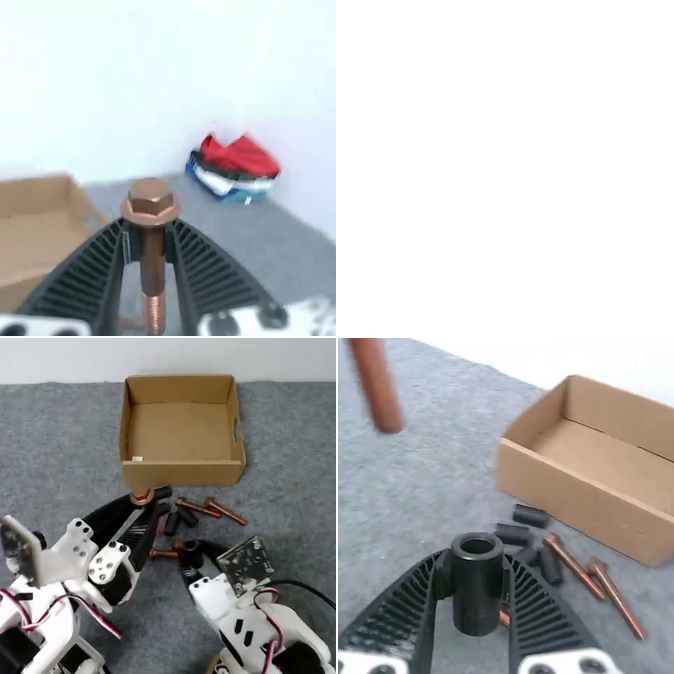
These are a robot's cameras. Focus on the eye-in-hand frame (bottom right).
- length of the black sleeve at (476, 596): 0.04 m
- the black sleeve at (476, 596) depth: 0.12 m
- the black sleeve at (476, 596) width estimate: 0.02 m
